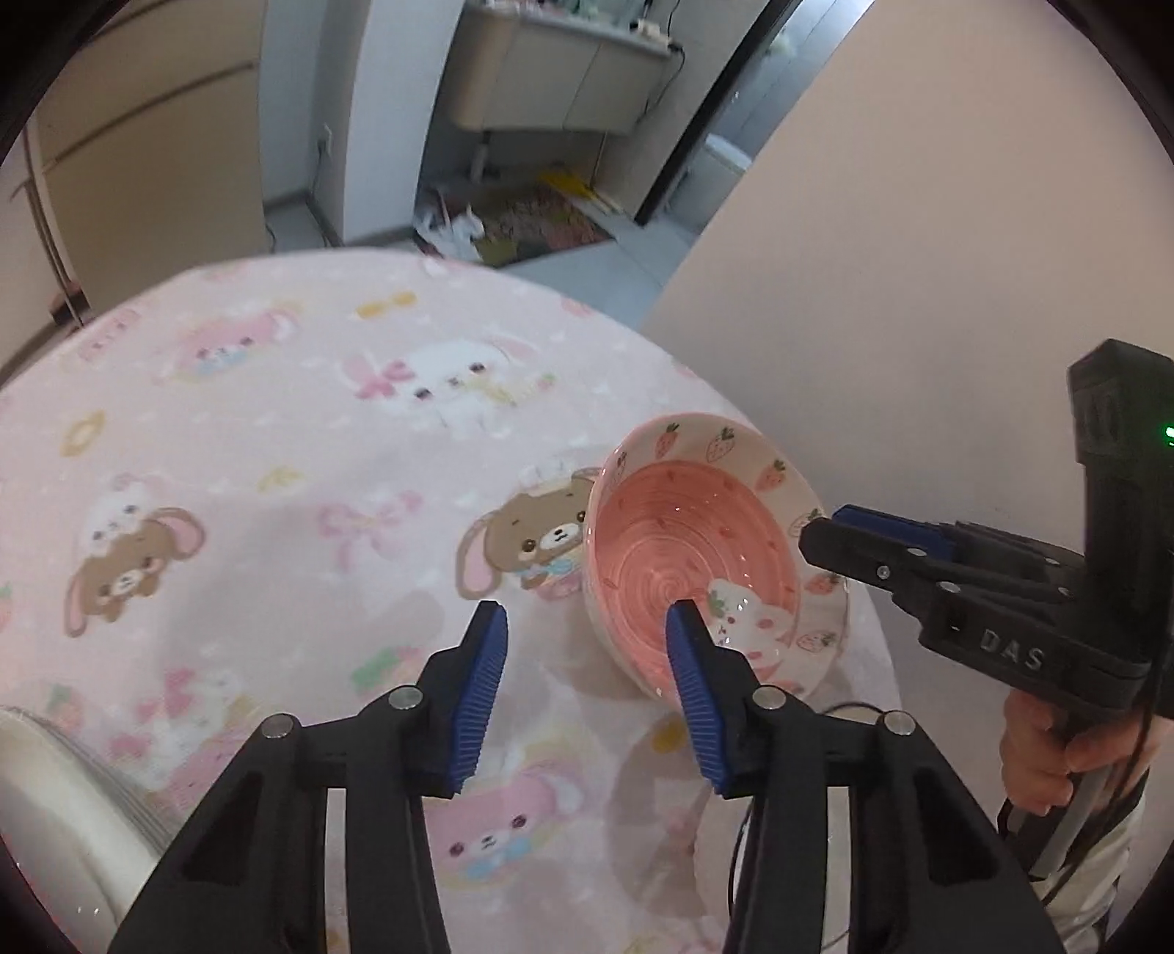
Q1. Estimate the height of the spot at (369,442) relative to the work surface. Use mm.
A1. 0 mm.

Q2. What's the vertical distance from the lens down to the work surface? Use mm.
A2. 181 mm.

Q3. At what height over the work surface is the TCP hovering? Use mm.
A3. 57 mm.

